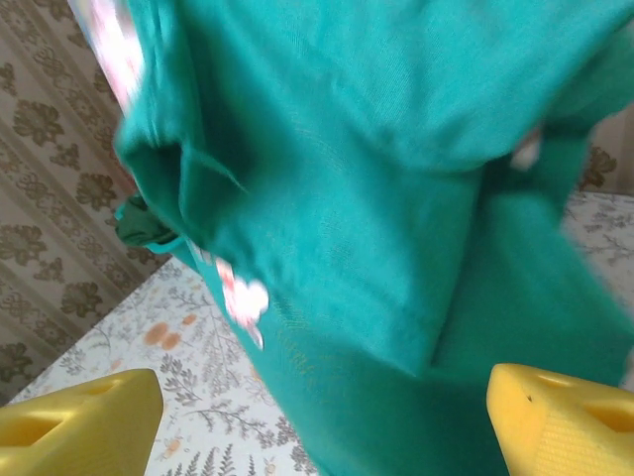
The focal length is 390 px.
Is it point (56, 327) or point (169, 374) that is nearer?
point (169, 374)

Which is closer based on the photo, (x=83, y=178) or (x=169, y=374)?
(x=169, y=374)

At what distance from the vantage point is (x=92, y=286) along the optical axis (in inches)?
27.69

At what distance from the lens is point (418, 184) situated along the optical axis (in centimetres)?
11.6

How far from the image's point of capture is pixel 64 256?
662 millimetres

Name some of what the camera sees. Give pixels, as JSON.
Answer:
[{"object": "teal t-shirt", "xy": [375, 199]}]

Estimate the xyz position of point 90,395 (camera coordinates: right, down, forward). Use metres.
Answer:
(-0.046, 0.032, 0.077)

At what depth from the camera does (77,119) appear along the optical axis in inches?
25.25

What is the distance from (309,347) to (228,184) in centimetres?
6.7

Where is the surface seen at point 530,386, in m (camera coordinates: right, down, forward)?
(0.042, 0.030, 0.077)

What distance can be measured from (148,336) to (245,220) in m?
0.51

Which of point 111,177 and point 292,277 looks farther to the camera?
point 111,177

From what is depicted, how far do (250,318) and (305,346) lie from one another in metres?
0.03

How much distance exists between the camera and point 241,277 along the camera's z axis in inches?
6.02

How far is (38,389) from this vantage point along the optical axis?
0.57 m

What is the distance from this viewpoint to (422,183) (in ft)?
0.38

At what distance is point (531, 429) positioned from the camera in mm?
76

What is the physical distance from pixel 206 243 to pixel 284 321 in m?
0.04
